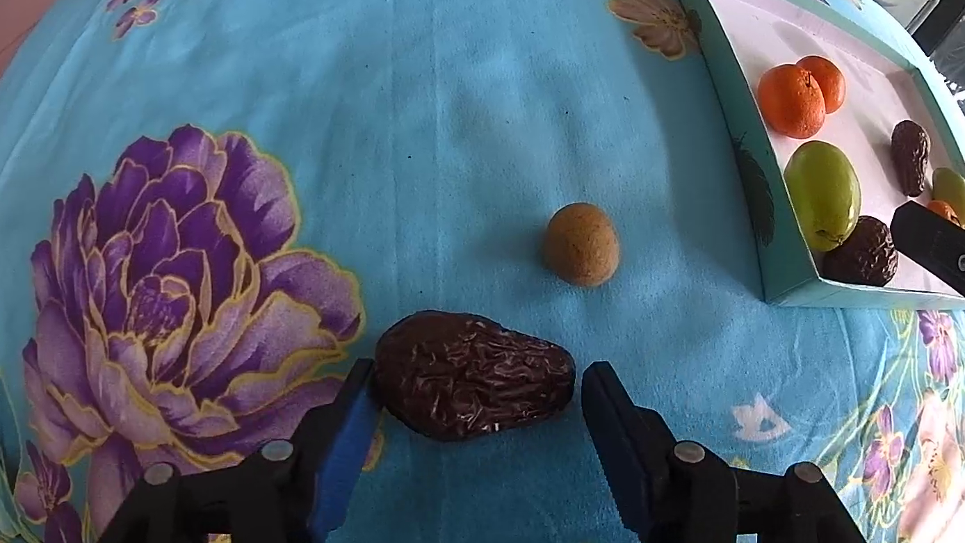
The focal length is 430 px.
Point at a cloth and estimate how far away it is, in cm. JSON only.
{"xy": [333, 79], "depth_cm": 16.8}
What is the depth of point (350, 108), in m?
0.162
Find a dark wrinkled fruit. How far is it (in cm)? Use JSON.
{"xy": [465, 385], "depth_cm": 10.2}
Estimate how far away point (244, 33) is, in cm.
17.9
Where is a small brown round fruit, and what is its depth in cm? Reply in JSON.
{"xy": [581, 244], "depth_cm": 12.6}
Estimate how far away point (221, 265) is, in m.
0.132
